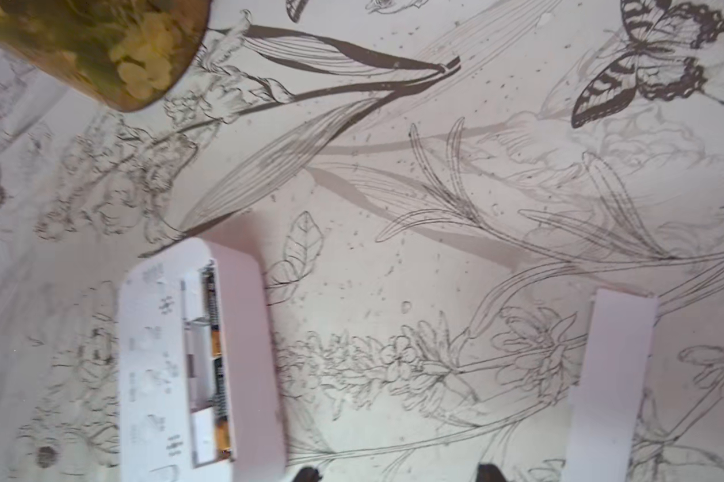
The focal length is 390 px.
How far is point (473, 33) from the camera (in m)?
0.239
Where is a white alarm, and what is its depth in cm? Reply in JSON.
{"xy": [204, 446], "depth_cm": 19.5}
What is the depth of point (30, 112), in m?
0.424
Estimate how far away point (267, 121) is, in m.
0.288
